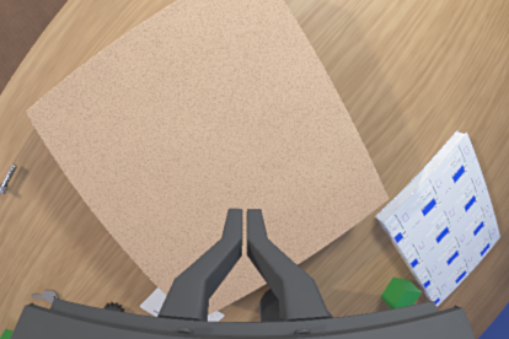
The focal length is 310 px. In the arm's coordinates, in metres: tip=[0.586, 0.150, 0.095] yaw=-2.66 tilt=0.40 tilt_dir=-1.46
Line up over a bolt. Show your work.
Bolt: pixel (6, 181)
Where the gripper would land: (222, 156)
Gap right in the picture ≈ -0.226 m
Gap up in the picture ≈ -0.037 m
Picture right, in the arm's axes = (cos(yaw), sin(yaw)) = (cos(-2.66), sin(-2.66)) = (-0.886, -0.463)
Picture up, in the arm's axes = (-sin(yaw), cos(yaw)) = (0.463, -0.886)
Move = gap right · picture right + gap up · picture up = -0.226 · (-0.886, -0.463) + (-0.037) · (0.463, -0.886) = (0.183, 0.137) m
Target = tip + move = (0.586, 0.150) + (0.183, 0.137) = (0.769, 0.287) m
Length of the move = √(0.183² + 0.137²) = 0.229 m
Lined up to begin with (within 0.02 m)? 0.229 ≥ 0.02, so no
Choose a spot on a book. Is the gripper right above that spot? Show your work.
Book: pixel (443, 220)
Where the gripper would land: (222, 156)
Gap right in the picture ≈ 0.281 m
Gap up in the picture ≈ -0.108 m
Picture right, in the arm's axes = (cos(yaw), sin(yaw)) = (cos(-2.66), sin(-2.66)) = (-0.886, -0.463)
Picture up, in the arm's axes = (-sin(yaw), cos(yaw)) = (0.463, -0.886)
Move = gap right · picture right + gap up · picture up = 0.281 · (-0.886, -0.463) + (-0.108) · (0.463, -0.886) = (-0.299, -0.034) m
Target = tip + move = (0.586, 0.150) + (-0.299, -0.034) = (0.287, 0.116) m
Length of the move = √((-0.299)² + (-0.034)²) = 0.301 m
Lined up (within 0.02 m)? 0.301 ≥ 0.02, so no
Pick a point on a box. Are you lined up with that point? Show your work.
Box: pixel (212, 134)
Where the gripper would land: (222, 156)
Gap right in the picture ≈ -0.008 m
Gap up in the picture ≈ 0.018 m
Picture right, in the arm's axes = (cos(yaw), sin(yaw)) = (cos(-2.66), sin(-2.66)) = (-0.886, -0.463)
Picture up, in the arm's axes = (-sin(yaw), cos(yaw)) = (0.463, -0.886)
Move = gap right · picture right + gap up · picture up = -0.008 · (-0.886, -0.463) + 0.018 · (0.463, -0.886) = (0.015, -0.012) m
Target = tip + move = (0.586, 0.150) + (0.015, -0.012) = (0.601, 0.138) m
Length of the move = √(0.015² + (-0.012)²) = 0.019 m
Lined up (within 0.02 m)? 0.019 < 0.02, so yes
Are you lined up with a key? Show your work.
Key: pixel (47, 295)
Where the gripper would land: (222, 156)
Gap right in the picture ≈ -0.214 m
Gap up in the picture ≈ -0.184 m
Picture right, in the arm's axes = (cos(yaw), sin(yaw)) = (cos(-2.66), sin(-2.66)) = (-0.886, -0.463)
Picture up, in the arm's axes = (-sin(yaw), cos(yaw)) = (0.463, -0.886)
Move = gap right · picture right + gap up · picture up = -0.214 · (-0.886, -0.463) + (-0.184) · (0.463, -0.886) = (0.104, 0.262) m
Target = tip + move = (0.586, 0.150) + (0.104, 0.262) = (0.690, 0.412) m
Length of the move = √(0.104² + 0.262²) = 0.282 m
Lined up (within 0.02 m)? 0.282 ≥ 0.02, so no
